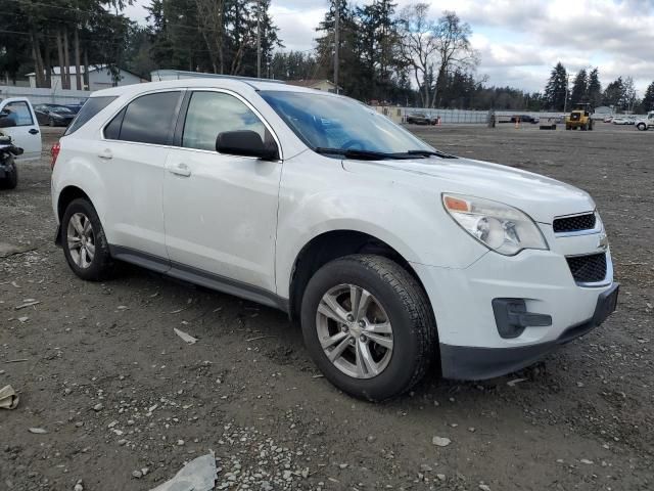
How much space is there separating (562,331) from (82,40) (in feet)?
222

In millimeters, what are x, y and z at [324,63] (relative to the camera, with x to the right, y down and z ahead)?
(-295, -20942, 65500)

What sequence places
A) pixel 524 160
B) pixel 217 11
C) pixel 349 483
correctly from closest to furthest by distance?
pixel 349 483 < pixel 524 160 < pixel 217 11

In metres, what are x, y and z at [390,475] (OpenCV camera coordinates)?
(0.30, 1.07, 2.65)

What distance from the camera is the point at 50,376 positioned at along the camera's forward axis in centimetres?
349

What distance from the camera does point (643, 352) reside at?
4008 millimetres

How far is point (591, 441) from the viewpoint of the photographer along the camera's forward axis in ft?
9.63

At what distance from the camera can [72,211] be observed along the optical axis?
5160mm

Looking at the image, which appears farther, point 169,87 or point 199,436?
point 169,87

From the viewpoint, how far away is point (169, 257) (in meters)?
4.30

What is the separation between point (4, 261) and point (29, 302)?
5.01ft

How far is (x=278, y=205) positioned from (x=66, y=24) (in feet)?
203

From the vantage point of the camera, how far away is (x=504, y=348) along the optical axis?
9.21ft

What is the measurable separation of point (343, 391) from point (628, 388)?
1781 millimetres

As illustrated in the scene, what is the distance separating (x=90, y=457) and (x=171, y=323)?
172 cm

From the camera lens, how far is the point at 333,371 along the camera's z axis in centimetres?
333

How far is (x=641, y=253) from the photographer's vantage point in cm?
658

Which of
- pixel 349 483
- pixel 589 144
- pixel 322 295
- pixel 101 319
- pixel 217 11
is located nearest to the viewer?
pixel 349 483

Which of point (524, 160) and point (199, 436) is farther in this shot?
point (524, 160)

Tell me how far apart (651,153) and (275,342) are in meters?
23.3

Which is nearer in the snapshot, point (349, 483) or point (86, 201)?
point (349, 483)

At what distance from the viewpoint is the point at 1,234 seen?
283 inches

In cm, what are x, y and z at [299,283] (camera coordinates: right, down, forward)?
(-17, 24, 358)
